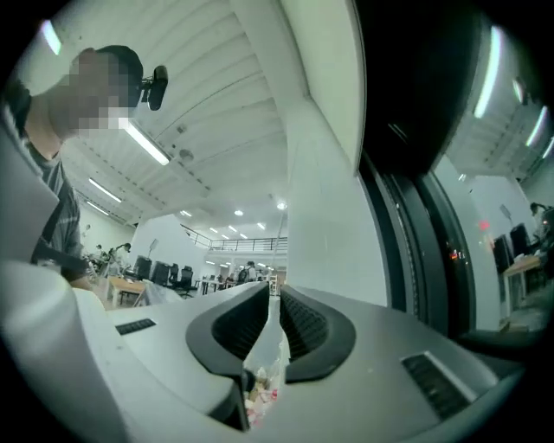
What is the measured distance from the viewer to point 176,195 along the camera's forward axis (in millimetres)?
2447

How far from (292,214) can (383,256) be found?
0.269 m

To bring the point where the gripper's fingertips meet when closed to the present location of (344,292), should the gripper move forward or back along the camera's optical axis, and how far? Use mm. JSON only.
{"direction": "forward", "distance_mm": 147}

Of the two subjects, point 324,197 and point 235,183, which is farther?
point 235,183

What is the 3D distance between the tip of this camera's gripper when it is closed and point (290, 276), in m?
0.227

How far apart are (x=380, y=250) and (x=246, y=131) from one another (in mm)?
1595

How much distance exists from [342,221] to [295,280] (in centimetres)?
19.8

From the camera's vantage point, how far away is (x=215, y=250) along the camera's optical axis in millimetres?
4359

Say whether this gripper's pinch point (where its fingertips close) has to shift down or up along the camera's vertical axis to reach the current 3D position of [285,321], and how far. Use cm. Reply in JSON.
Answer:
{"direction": "down", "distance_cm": 2.5}

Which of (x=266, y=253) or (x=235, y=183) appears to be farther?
(x=266, y=253)

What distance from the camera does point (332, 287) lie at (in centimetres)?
26.8

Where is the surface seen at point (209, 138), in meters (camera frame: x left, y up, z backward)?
(0.795, 1.010, -1.348)

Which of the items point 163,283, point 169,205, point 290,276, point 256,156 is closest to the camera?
point 290,276

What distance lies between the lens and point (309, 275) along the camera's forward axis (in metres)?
0.299

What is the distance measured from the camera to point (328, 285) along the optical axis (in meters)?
0.274

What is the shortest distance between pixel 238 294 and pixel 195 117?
69.47 inches

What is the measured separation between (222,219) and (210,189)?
6.256 ft

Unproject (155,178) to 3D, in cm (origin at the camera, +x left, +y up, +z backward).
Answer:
(230.4, 82.6, -195.0)

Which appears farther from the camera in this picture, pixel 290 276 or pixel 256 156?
pixel 256 156

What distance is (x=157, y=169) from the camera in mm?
1735

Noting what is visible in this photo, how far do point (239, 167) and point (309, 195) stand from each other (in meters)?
1.672

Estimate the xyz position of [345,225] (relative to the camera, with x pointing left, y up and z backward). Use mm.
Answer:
(-190, -11, -319)

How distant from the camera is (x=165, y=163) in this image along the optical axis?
132.6 centimetres

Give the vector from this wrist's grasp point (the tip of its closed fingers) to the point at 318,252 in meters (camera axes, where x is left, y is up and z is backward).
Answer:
(-0.119, -0.026, -0.210)

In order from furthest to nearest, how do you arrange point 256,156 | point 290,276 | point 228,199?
point 228,199 → point 256,156 → point 290,276

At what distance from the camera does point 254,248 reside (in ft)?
13.693

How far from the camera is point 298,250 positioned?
0.336m
